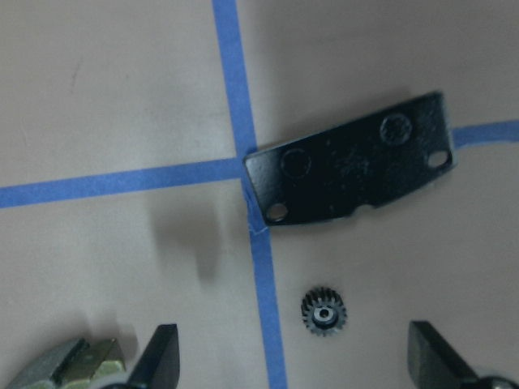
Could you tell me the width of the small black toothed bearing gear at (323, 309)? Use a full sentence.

A gripper closing on the small black toothed bearing gear at (323, 309) needs an opening of about 2.1 cm.

